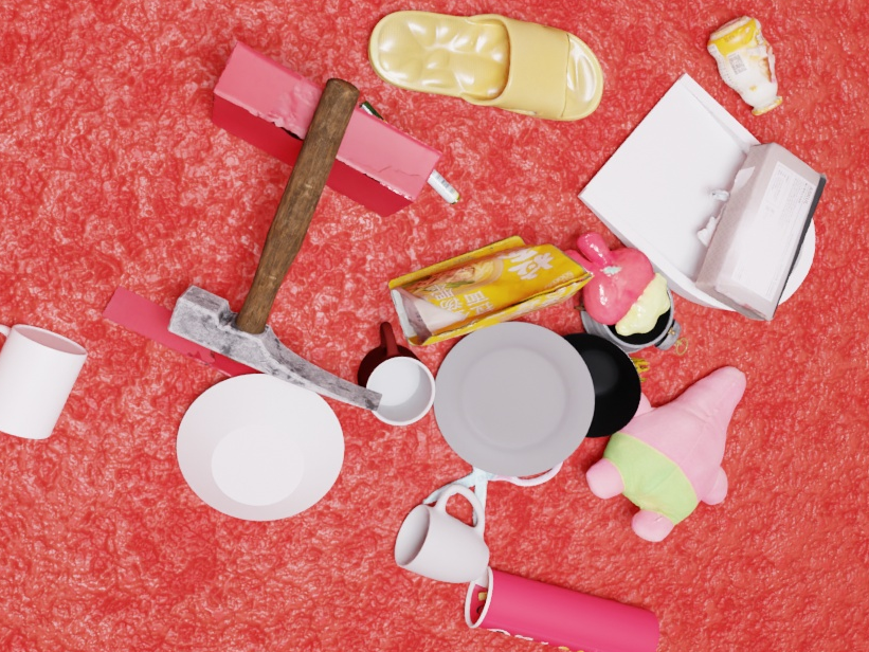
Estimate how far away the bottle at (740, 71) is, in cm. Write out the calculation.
Opposite edges: (727, 22), (770, 110)
True size ≈ 11.2 cm
Apparent size = √((770 − 727)² + (110 − 22)²) = 98 px
Focal length ≈ 970 px
Distance = focal length × true size / apparent size = 970 × 11.2 / 98 = 110.9 cm
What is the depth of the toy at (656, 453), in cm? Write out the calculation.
Opposite edges: (746, 383), (632, 520)
True size ≈ 20.7 cm
Apparent size = √((746 − 632)² + (520 − 383)²) = 178 px
Distance = focal length × true size / apparent size = 970 × 20.7 / 178 = 112.8 cm
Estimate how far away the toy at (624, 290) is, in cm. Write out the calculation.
Opposite edges: (567, 251), (657, 321)
True size ≈ 12.4 cm
Apparent size = √((657 − 567)² + (321 − 251)²) = 114 px
Distance = focal length × true size / apparent size = 970 × 12.4 / 114 = 105.5 cm
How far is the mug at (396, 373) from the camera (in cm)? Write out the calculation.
Opposite edges: (368, 352), (423, 416)
True size ≈ 9.1 cm
Apparent size = √((423 − 368)² + (416 − 352)²) = 84 px
Distance = focal length × true size / apparent size = 970 × 9.1 / 84 = 105.1 cm
